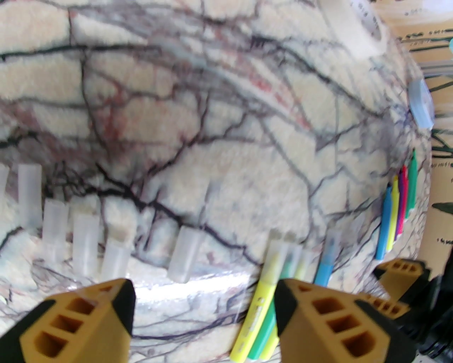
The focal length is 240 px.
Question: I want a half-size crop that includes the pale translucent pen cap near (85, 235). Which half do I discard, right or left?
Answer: right

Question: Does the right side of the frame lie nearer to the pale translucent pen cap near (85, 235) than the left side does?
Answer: no

